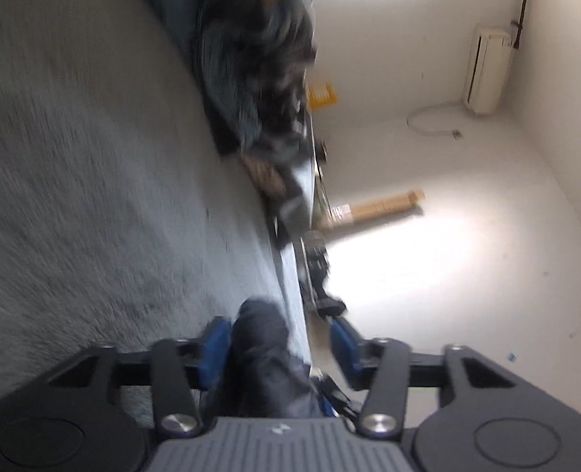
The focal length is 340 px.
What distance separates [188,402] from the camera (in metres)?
0.066

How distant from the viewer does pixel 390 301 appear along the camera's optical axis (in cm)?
192.6

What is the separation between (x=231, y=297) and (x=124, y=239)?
0.483ft

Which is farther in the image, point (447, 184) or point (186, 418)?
point (447, 184)

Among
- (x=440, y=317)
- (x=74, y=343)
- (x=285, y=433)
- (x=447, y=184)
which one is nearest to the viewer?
(x=285, y=433)

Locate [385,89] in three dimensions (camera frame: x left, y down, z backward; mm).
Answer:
(-749, -1146, -2415)

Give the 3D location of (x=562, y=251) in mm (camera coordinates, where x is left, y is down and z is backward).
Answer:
(-1935, 98, -1827)

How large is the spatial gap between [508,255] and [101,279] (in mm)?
2372

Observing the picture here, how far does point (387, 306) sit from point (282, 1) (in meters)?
1.837

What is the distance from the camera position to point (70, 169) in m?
0.097

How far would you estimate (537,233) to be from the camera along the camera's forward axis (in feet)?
6.374

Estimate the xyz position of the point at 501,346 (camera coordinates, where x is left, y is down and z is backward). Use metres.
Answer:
(-1.259, 0.642, -1.652)

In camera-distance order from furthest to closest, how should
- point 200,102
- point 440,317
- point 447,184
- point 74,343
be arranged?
point 447,184
point 440,317
point 200,102
point 74,343

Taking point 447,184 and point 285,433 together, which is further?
point 447,184

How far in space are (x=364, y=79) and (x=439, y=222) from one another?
1.179 m

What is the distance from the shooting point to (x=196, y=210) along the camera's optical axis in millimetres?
227

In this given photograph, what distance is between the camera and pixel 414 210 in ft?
7.276

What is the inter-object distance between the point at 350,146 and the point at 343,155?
0.354 ft

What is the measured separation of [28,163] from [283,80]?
0.446 meters

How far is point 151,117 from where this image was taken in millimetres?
180

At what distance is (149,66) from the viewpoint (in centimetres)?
18.7

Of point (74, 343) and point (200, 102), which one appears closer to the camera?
point (74, 343)

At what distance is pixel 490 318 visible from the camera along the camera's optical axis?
1752 mm
